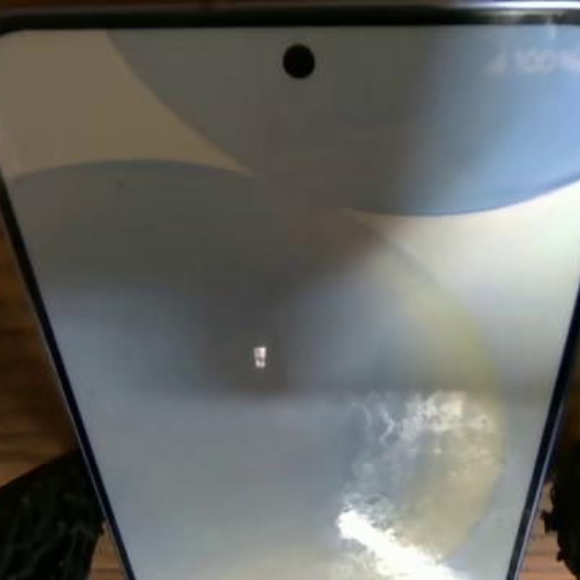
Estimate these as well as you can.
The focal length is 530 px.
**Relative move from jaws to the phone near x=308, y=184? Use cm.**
The three-part move needed to put the fingertips on the phone near x=308, y=184 is 0.3 cm to the left, 5.6 cm up and 0.7 cm back.

